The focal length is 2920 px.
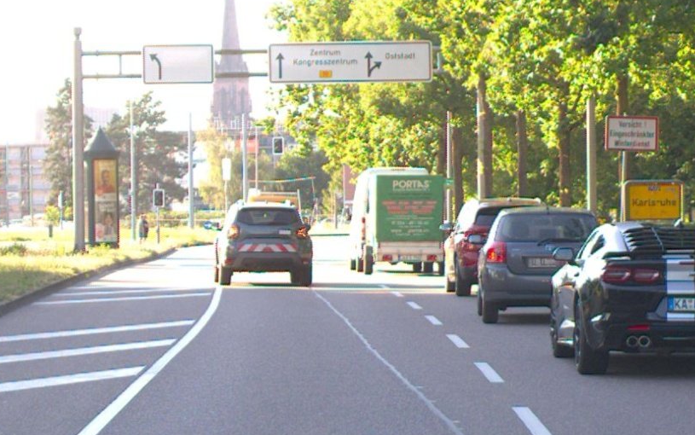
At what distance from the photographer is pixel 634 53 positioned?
52.7 meters

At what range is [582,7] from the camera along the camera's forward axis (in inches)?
2096

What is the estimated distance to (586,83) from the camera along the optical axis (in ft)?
212

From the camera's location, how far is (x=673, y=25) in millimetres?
51893

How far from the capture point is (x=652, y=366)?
26.5m

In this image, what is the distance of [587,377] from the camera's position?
24.8m

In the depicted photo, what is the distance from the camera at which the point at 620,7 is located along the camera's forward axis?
5348 centimetres
